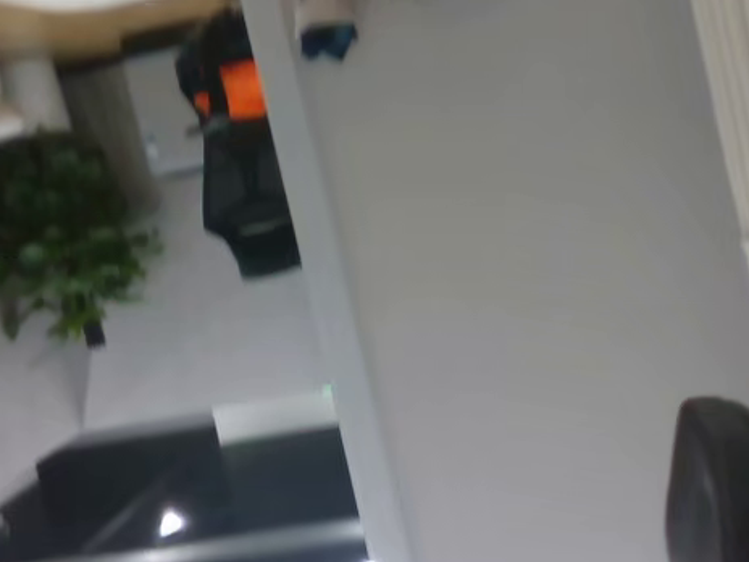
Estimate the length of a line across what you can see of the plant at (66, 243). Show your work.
Real span: about 100.9 cm
Edges: (29, 138), (95, 325)
Span in pixels = sqrt((95 - 29)^2 + (325 - 138)^2) = 198 px
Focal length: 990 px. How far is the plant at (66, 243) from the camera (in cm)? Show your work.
Depth = focal length * real span / span in pixels = 990 * 100.9 / 198 = 504.5 cm
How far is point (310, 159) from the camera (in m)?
1.619
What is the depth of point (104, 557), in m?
4.779
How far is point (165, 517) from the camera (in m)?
4.843
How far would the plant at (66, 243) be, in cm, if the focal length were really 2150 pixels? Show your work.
Depth = focal length * real span / span in pixels = 2150 * 100.9 / 198 = 1095.6 cm
